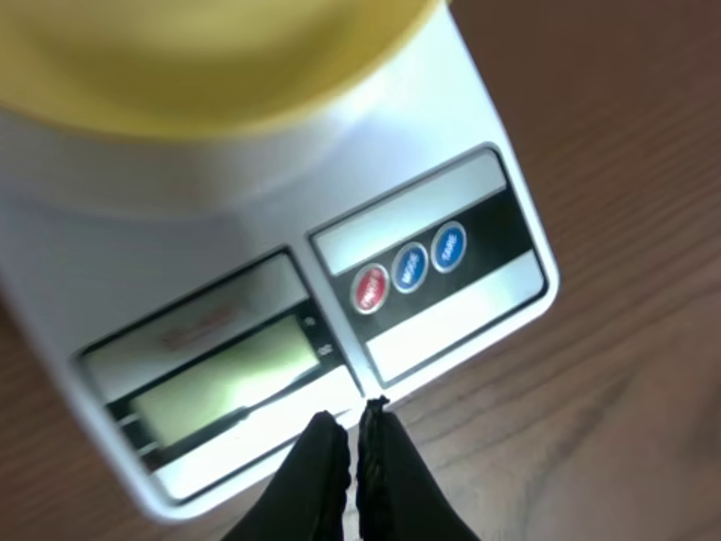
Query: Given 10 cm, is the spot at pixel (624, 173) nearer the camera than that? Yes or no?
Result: no
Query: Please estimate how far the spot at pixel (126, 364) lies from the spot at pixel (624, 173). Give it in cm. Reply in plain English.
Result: The distance is about 19.0 cm.
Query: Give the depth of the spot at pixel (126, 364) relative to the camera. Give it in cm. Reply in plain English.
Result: The depth is 13.6 cm.
